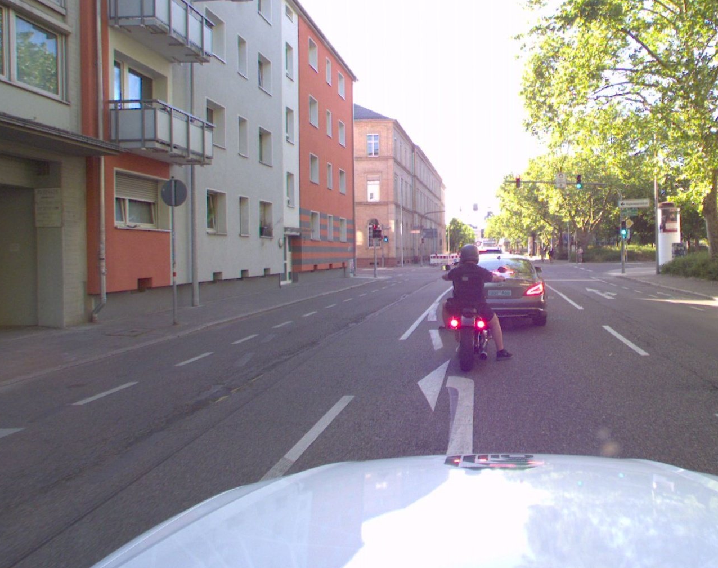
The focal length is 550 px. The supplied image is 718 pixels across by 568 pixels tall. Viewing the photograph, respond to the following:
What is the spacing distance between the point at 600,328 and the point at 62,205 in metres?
11.1

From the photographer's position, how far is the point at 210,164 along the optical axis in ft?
51.8

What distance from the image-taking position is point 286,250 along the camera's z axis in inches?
987

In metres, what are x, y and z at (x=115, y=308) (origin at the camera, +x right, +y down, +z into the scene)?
(-5.35, 0.49, 14.27)

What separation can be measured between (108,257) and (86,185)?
1.60m

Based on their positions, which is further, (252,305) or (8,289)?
(252,305)

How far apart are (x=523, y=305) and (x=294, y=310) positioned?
817cm

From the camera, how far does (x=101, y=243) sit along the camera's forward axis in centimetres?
1331

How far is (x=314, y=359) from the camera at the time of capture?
845 centimetres

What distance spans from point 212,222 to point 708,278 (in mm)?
18630

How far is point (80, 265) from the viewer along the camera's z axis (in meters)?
13.2

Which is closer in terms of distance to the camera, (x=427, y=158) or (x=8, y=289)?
(x=8, y=289)

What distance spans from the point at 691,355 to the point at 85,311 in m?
12.1

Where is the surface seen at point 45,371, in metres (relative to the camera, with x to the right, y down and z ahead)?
(-4.32, 1.19, 9.21)

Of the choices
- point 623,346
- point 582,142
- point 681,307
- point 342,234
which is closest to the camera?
point 623,346

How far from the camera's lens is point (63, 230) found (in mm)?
12739

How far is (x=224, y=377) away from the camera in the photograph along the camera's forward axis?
25.8 ft

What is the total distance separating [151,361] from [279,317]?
5.38m

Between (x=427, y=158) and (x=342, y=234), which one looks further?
(x=427, y=158)

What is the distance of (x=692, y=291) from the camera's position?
1676 cm

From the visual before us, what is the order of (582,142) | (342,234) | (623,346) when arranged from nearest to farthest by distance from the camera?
(623,346) < (582,142) < (342,234)

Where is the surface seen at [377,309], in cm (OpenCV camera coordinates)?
(65, 68, 1540)

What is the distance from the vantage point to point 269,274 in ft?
73.3
